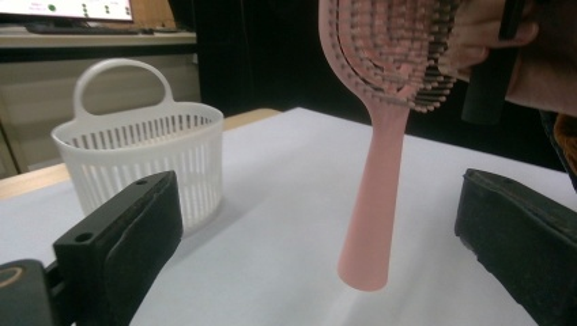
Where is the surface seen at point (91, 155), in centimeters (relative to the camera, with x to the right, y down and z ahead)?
(-13.7, -0.5, 20.3)

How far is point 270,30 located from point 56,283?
1387 mm

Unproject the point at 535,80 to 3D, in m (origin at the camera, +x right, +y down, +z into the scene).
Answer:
(0.165, -0.055, 0.196)

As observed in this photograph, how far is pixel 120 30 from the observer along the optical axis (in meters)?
1.414

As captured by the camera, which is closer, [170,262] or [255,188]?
[170,262]

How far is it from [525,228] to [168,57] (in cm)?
165.6

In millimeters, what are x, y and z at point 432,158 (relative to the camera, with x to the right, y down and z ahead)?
(222, -8, 459)

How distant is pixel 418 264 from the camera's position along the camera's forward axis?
0.255 metres

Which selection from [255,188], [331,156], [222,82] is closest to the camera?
[255,188]

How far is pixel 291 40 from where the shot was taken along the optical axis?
1.228 m

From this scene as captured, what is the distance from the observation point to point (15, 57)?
85.1 cm

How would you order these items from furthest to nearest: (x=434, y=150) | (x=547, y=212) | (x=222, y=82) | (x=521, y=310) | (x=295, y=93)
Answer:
(x=222, y=82) > (x=295, y=93) > (x=434, y=150) > (x=521, y=310) > (x=547, y=212)

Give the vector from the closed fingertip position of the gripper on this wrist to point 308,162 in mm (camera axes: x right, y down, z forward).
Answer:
(17, -9, 306)

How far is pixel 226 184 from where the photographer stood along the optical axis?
353 millimetres

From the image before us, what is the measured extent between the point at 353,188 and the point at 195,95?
1502mm

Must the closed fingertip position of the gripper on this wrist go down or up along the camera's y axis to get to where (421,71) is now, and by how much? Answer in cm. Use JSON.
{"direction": "up", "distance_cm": 5.0}

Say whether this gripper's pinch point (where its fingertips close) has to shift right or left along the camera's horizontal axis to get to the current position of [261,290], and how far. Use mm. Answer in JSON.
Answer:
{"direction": "left", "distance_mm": 30}

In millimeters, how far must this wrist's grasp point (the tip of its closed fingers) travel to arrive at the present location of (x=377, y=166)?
59

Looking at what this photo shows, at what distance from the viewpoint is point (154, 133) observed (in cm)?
30.3

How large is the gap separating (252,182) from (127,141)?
0.143 m

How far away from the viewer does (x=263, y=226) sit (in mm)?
287

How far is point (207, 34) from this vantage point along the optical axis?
50.59 inches

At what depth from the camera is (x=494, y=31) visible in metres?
0.170

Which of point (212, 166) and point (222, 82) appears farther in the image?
point (222, 82)

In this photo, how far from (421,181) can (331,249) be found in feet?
0.637

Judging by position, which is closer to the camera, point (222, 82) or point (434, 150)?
point (434, 150)

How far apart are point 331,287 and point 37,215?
0.278 metres
